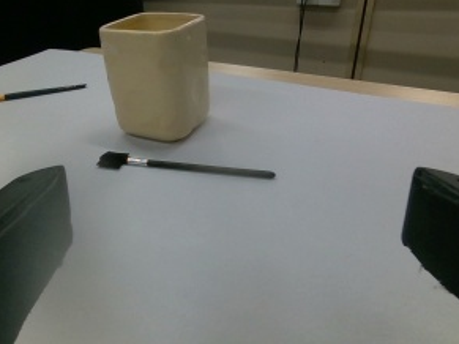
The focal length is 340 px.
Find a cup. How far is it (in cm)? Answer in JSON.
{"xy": [152, 41], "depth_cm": 28.7}
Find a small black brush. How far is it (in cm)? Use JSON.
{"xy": [112, 158], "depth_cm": 32.4}
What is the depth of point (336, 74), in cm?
150.5
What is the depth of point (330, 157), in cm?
31.2
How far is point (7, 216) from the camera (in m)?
0.064
